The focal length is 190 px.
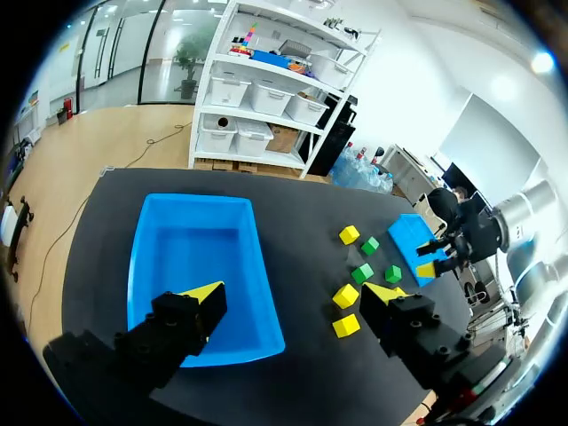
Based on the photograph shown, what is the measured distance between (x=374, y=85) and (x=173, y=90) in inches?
107.44

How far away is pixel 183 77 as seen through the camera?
175.0 centimetres

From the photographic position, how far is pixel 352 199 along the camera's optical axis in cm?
58.0

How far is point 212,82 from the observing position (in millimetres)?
964

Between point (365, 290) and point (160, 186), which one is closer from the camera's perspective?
point (365, 290)

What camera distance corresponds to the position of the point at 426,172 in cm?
203.9

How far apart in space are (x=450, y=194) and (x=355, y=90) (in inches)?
59.49

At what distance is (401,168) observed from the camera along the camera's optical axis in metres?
2.568

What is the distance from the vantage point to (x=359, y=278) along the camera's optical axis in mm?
351

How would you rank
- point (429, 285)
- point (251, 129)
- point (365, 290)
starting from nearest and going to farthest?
point (365, 290) → point (429, 285) → point (251, 129)

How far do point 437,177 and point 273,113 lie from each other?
243.5 cm

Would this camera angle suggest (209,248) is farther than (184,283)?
Yes

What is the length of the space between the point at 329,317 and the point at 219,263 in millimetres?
204

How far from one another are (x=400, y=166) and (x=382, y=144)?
1.753 feet

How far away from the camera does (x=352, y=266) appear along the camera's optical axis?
0.384 meters

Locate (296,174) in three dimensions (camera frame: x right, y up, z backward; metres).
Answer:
(0.044, 0.446, -1.918)

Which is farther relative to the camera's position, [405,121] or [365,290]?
[405,121]

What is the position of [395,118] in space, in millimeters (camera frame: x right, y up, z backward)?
(1448, 1392, -2080)

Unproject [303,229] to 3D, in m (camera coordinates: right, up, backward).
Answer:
(0.024, -0.026, -0.401)

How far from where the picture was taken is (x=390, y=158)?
2.598 metres

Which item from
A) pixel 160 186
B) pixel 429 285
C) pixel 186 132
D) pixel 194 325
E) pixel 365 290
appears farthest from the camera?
pixel 186 132

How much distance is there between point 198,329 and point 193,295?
0.068 ft

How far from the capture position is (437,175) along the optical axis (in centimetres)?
219.8
